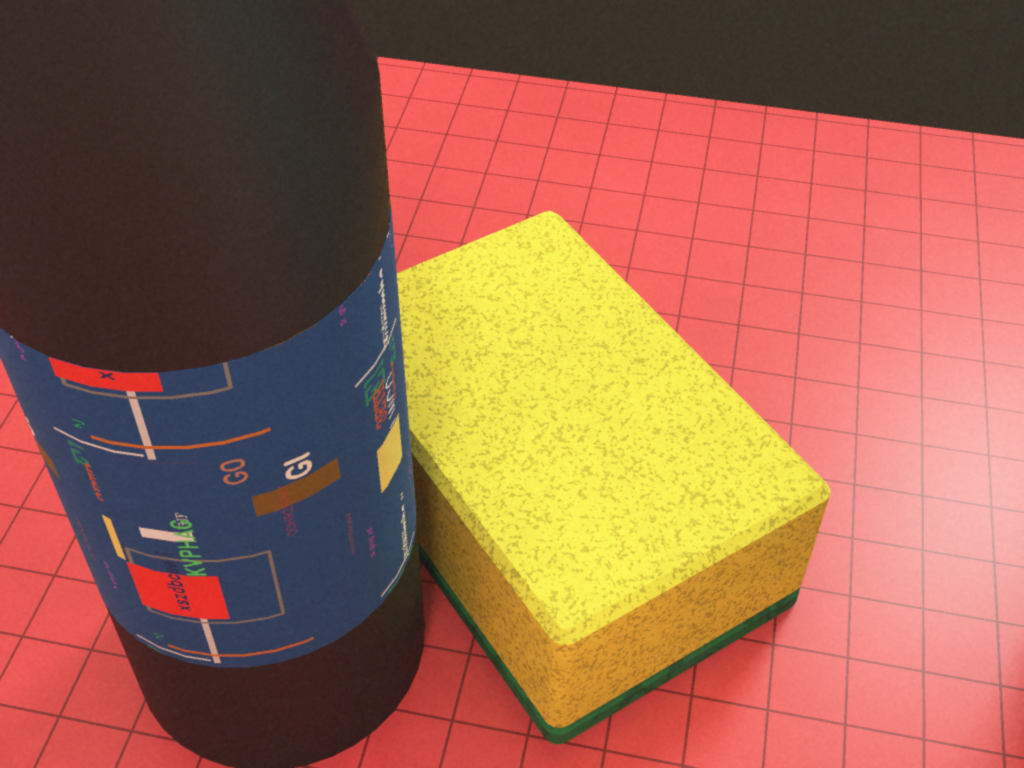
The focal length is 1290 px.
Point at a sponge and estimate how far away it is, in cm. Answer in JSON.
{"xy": [588, 477], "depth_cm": 24.8}
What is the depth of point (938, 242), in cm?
35.5
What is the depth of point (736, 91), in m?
0.795
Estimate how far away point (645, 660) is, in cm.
25.0
